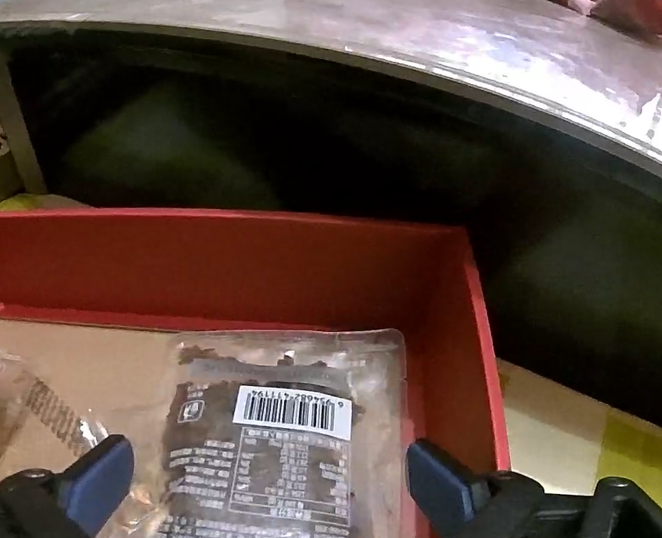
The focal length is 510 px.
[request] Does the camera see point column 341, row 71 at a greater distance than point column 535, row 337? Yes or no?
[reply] no
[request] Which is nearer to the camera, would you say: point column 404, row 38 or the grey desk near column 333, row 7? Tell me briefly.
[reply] Closer: point column 404, row 38
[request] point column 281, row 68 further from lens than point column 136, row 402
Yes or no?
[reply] no
